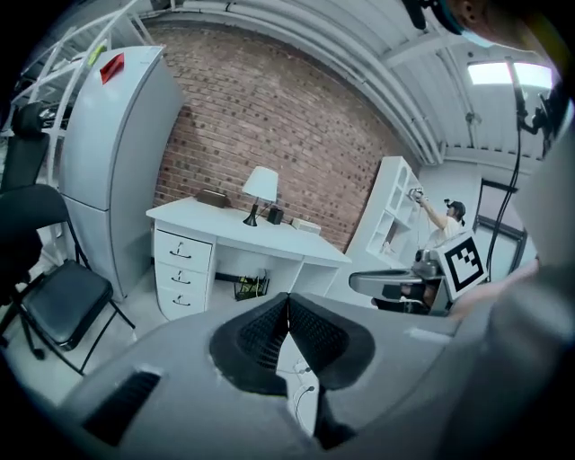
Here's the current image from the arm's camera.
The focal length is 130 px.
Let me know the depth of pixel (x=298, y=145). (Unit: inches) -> 44.7 inches.
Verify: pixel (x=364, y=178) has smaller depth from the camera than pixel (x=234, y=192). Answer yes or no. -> No.
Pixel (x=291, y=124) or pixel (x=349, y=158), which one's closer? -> Pixel (x=291, y=124).
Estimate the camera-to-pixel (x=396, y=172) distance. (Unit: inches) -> 48.5 inches.
